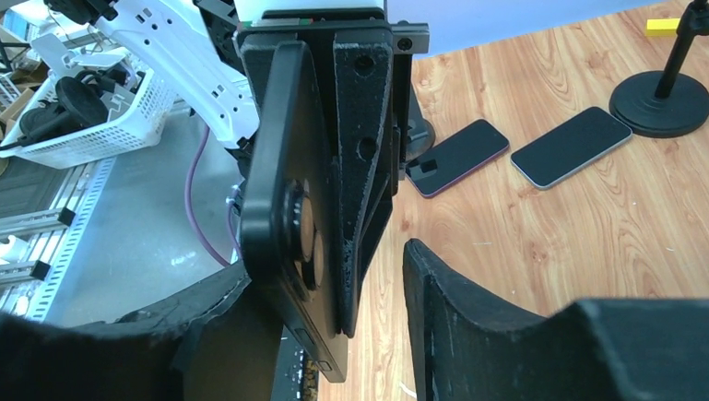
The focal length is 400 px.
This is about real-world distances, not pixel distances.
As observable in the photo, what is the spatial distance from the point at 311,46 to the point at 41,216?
86.2 cm

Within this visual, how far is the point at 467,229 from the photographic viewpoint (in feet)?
1.69

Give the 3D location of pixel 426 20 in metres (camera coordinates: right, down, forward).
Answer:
(0.132, -0.329, 0.715)

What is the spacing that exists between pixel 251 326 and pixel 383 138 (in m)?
0.10

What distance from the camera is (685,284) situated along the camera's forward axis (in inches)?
16.00

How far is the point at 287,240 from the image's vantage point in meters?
0.08

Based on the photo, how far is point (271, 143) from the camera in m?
0.09

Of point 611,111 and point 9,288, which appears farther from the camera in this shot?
point 9,288

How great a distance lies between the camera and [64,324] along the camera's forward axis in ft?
2.08

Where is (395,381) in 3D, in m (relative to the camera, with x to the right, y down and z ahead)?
(0.047, 0.202, 0.444)

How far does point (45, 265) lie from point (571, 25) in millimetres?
1008

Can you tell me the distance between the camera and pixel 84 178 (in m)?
0.84

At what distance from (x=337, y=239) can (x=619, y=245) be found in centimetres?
42.4

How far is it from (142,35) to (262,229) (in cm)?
43.1

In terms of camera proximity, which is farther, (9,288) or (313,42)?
(9,288)

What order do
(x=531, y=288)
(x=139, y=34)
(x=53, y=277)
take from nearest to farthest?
(x=139, y=34) → (x=531, y=288) → (x=53, y=277)

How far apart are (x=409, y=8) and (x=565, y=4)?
27.3 cm

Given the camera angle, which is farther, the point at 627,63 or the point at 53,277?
the point at 53,277

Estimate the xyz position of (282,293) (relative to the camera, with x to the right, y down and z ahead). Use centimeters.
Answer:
(-1.6, 2.1, 9.2)

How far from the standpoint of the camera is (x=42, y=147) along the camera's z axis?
77.0 cm

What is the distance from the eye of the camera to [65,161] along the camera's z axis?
84.2 cm

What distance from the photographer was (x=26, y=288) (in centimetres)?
70.0

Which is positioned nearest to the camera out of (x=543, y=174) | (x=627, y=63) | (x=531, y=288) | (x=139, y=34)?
(x=139, y=34)
